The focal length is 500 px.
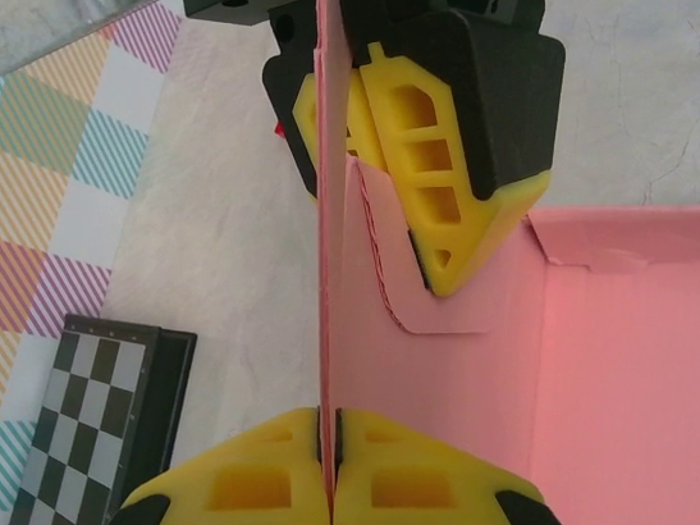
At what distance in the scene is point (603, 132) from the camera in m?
0.303

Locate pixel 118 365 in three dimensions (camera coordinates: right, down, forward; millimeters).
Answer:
(-213, 95, 454)

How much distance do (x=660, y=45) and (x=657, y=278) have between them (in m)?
0.170

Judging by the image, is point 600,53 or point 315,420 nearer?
point 315,420

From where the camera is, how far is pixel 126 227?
0.591 metres

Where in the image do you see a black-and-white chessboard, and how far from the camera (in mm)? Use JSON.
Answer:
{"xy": [83, 444], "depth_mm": 453}

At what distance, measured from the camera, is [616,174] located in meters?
0.293

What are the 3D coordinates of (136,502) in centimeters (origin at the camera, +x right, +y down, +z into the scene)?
(-2.6, 2.9, 6.0)

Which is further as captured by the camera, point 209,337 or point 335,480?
point 209,337

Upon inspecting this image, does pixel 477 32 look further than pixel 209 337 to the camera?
No

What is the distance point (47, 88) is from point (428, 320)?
56.1 cm

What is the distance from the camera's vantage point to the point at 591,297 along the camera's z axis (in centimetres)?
22.1

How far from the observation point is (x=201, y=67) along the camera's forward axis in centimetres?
59.1

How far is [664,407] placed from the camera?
20.3cm

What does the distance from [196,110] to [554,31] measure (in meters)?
0.392

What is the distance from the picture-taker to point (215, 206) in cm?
50.0

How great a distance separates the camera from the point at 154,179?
584 mm

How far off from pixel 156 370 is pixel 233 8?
374mm
